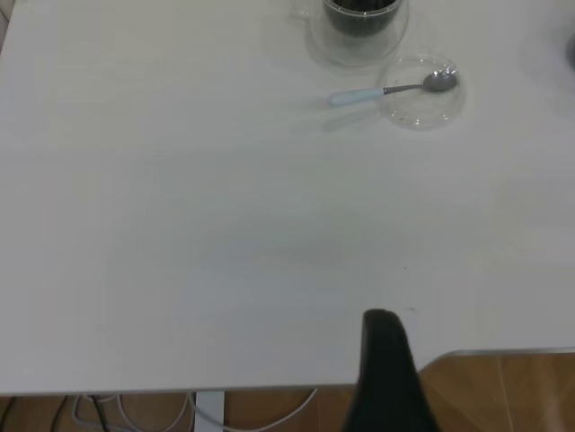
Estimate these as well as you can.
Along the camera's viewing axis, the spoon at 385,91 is 56.8 centimeters out.
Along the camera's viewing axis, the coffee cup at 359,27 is 52.6 centimeters out.
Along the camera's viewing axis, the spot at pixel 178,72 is 58.6 centimeters out.
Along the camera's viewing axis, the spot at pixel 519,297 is 47.5 centimeters out.
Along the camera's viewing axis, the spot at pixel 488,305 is 47.3 centimeters out.
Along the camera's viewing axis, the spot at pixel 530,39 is 59.5 centimeters out.
